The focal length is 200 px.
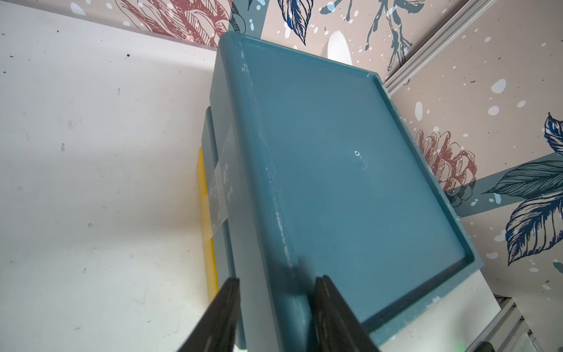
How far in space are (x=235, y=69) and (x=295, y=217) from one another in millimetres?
97

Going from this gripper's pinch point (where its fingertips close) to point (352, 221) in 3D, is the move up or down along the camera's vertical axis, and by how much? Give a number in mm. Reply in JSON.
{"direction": "up", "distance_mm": 20}

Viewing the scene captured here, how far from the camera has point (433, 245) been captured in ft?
0.511

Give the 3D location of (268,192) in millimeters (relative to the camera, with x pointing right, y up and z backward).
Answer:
(-5, -9, -98)

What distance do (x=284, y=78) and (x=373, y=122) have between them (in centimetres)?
9.7

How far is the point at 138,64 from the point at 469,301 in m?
0.873

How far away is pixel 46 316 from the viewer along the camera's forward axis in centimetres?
20.1

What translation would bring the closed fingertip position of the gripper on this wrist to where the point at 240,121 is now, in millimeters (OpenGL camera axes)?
(-23, 79, -22)

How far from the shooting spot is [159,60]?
398 millimetres

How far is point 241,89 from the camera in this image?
0.125 metres

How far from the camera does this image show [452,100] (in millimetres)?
660

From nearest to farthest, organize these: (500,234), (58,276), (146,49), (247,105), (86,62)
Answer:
1. (247,105)
2. (58,276)
3. (86,62)
4. (146,49)
5. (500,234)

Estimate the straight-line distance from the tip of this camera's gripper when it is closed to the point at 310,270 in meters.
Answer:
0.017

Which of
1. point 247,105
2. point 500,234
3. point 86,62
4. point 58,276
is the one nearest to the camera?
point 247,105

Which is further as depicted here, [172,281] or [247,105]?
[172,281]

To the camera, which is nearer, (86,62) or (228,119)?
(228,119)

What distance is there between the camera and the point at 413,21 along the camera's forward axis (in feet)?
2.112

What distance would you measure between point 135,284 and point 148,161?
0.523 feet

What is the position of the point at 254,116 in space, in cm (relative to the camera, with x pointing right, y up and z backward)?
(-1.4, 3.2, -11.9)

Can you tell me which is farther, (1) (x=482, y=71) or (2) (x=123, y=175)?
(1) (x=482, y=71)

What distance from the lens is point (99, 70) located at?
33.8 centimetres

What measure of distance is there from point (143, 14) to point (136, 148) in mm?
312

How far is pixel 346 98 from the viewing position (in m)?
0.186

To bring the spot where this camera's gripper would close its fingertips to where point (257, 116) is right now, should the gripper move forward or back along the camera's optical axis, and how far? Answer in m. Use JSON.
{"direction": "forward", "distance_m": 0.026}

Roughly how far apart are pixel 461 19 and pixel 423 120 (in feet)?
0.962

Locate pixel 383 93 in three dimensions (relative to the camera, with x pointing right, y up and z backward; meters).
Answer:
(0.116, 0.082, -0.218)

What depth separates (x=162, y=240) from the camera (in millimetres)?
270
